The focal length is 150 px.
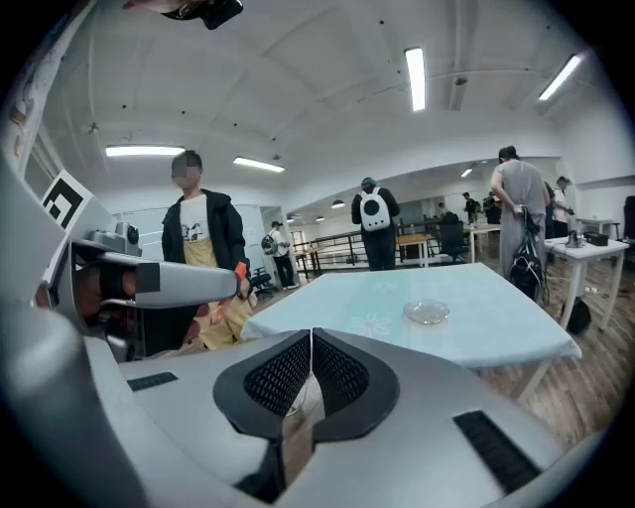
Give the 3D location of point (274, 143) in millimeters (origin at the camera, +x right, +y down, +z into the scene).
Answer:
(-960, -2583, 2975)

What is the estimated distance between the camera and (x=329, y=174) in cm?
348.9

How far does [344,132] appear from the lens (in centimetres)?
294.1

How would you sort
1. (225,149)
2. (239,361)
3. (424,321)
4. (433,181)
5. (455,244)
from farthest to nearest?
(433,181) → (225,149) → (455,244) → (424,321) → (239,361)

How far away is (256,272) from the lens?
336.6 cm

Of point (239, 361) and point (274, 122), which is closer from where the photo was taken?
point (239, 361)

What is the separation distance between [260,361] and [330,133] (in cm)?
416.1

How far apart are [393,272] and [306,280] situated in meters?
3.02

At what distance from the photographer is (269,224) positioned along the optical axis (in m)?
4.36

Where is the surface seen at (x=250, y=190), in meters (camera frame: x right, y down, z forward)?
(-1.662, -1.640, 3.499)

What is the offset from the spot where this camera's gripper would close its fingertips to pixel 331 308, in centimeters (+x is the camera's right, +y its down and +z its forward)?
(8.5, 20.6, 58.8)

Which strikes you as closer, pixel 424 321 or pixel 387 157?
pixel 424 321

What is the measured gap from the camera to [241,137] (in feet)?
8.16

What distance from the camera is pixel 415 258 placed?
3.13 metres

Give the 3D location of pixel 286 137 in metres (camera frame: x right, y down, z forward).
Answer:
(-0.662, -2.642, 2.869)

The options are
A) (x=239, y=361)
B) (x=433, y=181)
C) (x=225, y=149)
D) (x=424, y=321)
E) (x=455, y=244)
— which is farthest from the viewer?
(x=433, y=181)

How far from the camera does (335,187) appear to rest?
355.4cm

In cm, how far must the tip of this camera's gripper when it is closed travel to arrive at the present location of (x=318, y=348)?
2.0

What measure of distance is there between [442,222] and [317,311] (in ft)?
10.05

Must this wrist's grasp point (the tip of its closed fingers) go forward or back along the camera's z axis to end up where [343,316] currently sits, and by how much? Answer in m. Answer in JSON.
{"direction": "forward", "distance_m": 0.495}

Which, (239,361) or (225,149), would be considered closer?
(239,361)

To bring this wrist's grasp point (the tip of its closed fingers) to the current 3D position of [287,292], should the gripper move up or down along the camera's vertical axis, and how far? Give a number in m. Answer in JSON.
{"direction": "down", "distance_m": 0.777}

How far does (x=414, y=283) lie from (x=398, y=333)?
1.412 ft

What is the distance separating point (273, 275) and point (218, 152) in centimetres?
329.2

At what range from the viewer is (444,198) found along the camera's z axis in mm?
3779

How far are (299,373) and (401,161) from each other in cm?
382.7

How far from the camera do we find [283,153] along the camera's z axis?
3407 millimetres
